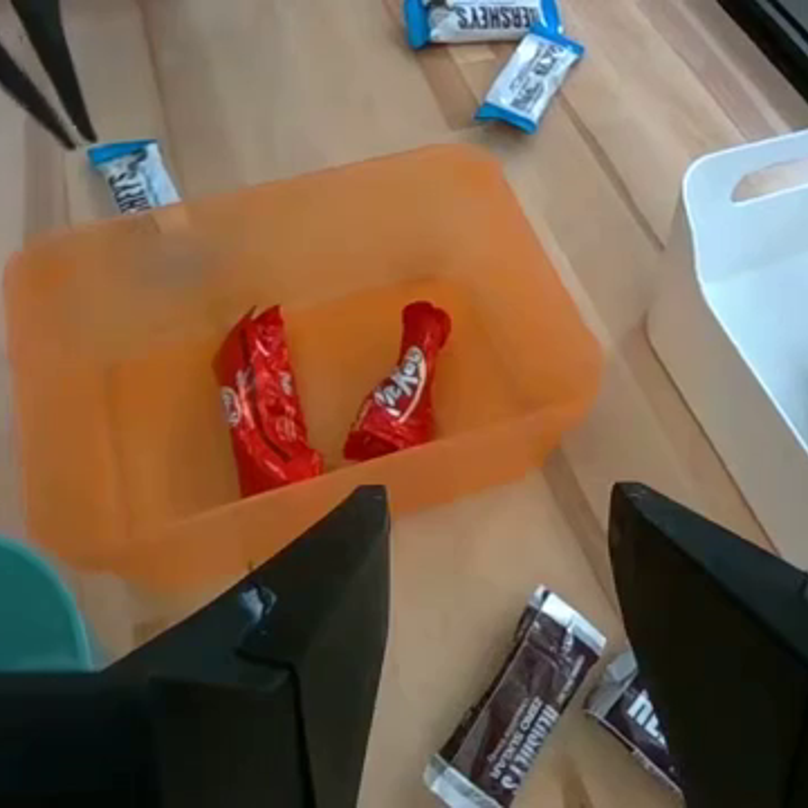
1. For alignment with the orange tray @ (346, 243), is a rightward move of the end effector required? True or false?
False
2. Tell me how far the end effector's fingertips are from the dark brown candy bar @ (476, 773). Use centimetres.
15 cm
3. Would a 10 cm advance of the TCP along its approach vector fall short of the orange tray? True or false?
True
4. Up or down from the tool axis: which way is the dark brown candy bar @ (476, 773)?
Down
